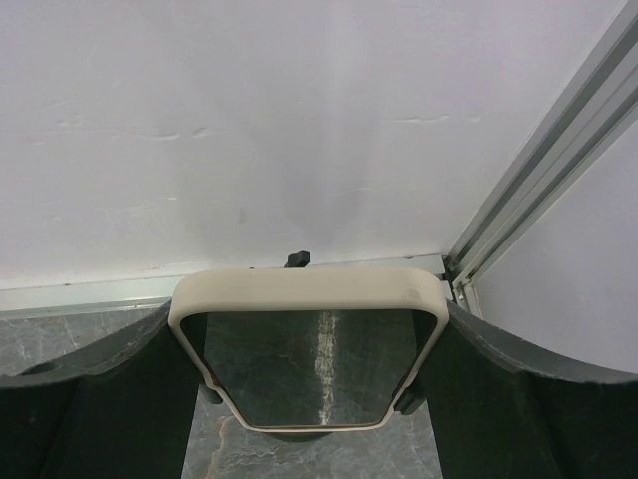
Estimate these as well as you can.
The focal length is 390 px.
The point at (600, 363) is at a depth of 244mm.
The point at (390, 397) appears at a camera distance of 155mm.
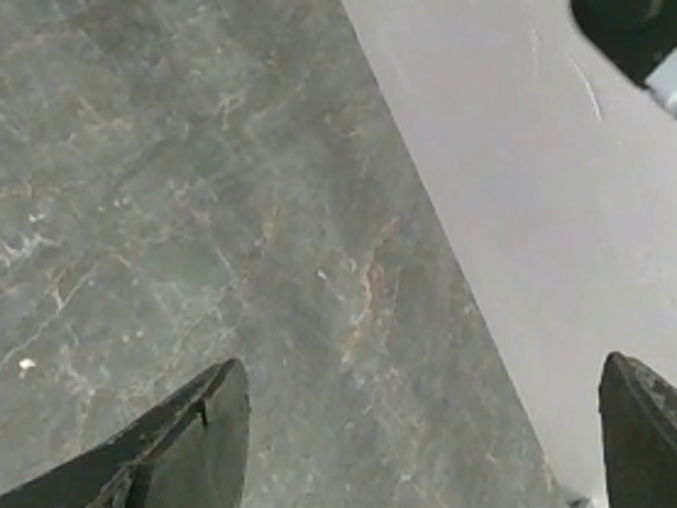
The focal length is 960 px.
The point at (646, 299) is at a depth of 852mm.
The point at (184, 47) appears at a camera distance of 638mm.
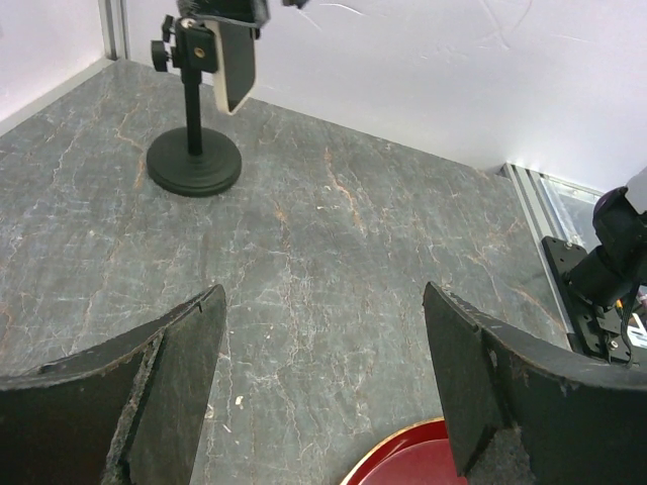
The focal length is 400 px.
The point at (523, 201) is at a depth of 665mm.
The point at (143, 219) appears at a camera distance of 423mm.
